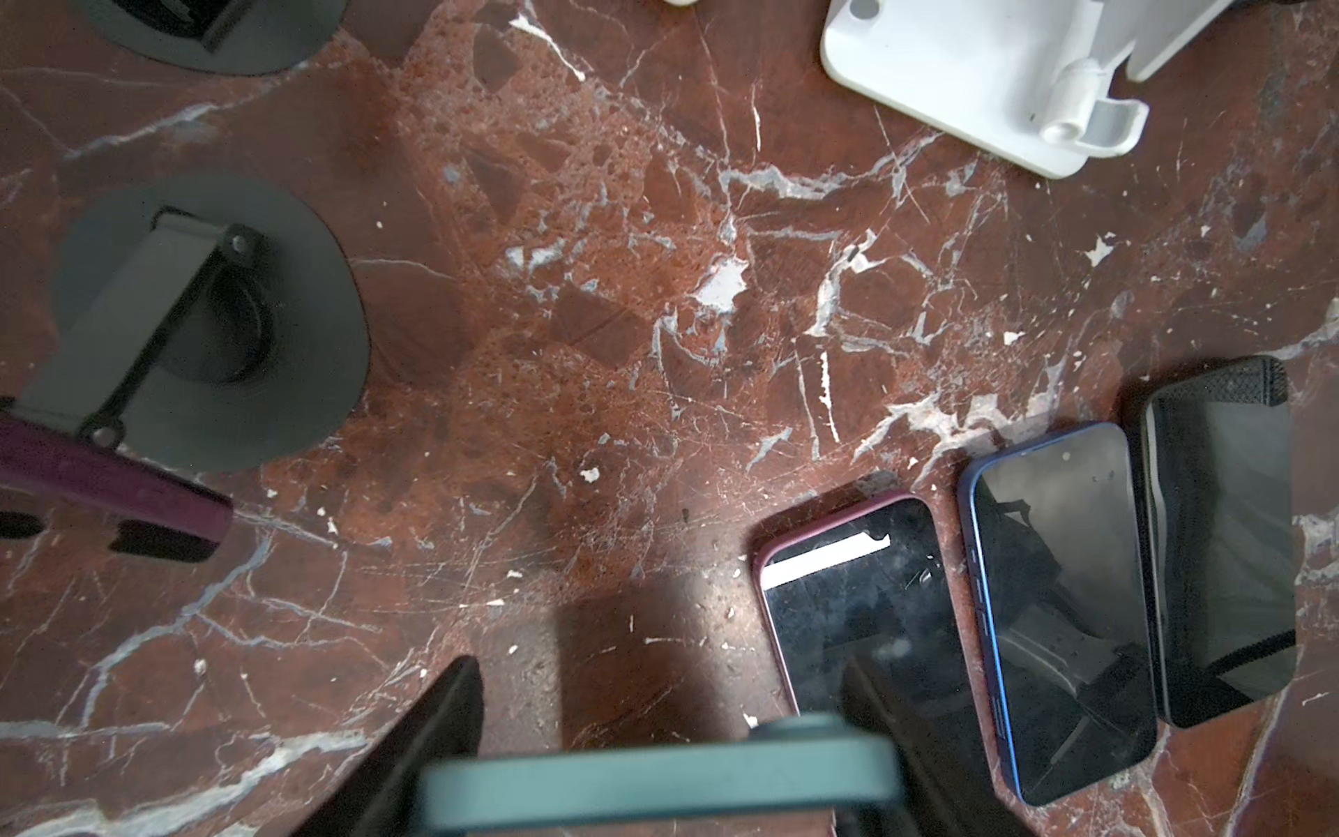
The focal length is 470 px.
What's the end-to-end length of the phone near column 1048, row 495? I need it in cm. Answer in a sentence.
In real life, the phone near column 1048, row 495 is about 14.5 centimeters long.

